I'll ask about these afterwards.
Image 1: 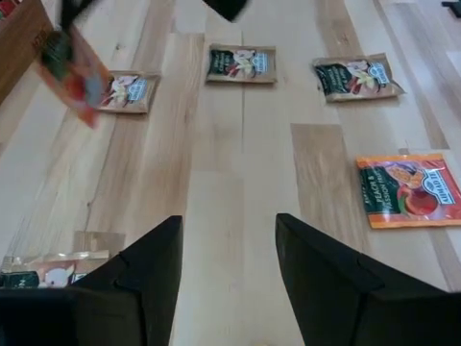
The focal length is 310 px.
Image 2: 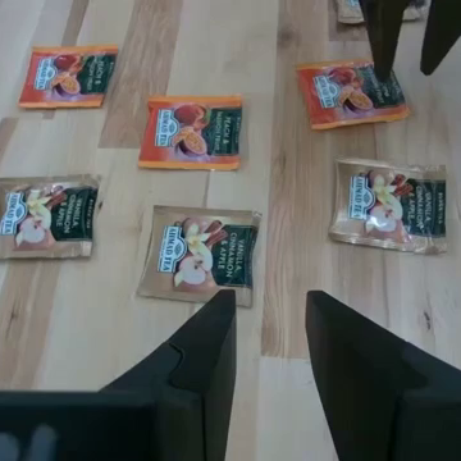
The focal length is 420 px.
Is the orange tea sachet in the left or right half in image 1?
right

